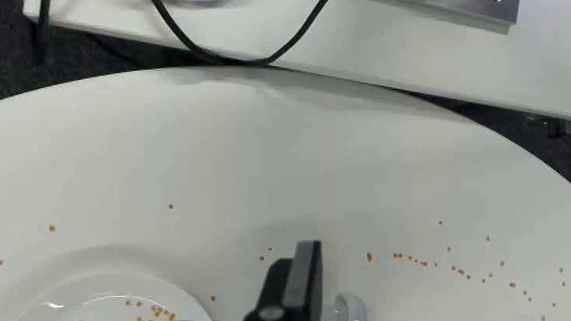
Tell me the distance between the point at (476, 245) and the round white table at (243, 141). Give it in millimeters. Estimated: 266 millimeters.
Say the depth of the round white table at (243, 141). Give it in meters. It's roughly 0.511 meters from the lens.
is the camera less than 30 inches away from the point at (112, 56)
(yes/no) no
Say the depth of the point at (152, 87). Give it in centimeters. About 50.2 centimeters.
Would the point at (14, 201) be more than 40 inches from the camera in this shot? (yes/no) no
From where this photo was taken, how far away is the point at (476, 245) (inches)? Estimated at 21.3 inches.
